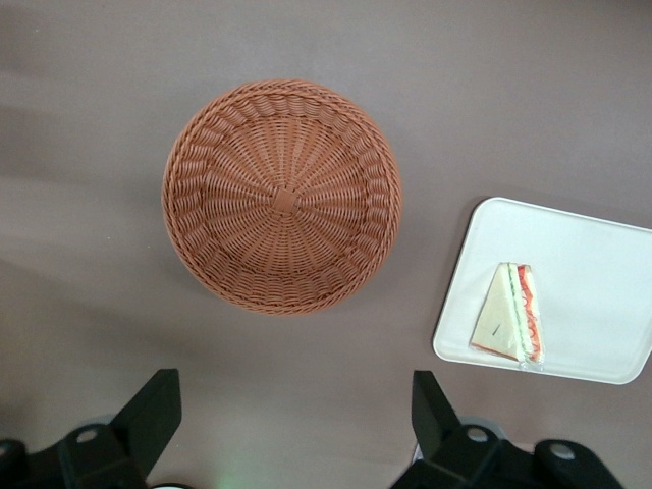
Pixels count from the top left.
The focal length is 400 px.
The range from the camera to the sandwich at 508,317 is 54.8cm.
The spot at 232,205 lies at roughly 52.2cm from the camera.
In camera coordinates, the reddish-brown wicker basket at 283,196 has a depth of 51.9cm.
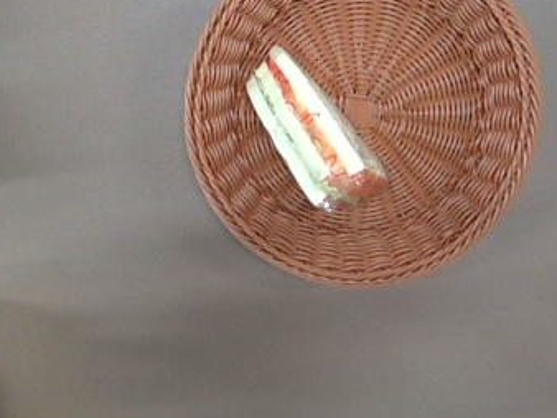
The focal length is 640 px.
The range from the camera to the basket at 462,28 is 54.6cm.
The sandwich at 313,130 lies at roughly 48.5cm from the camera.
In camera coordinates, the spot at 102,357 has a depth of 64.2cm.
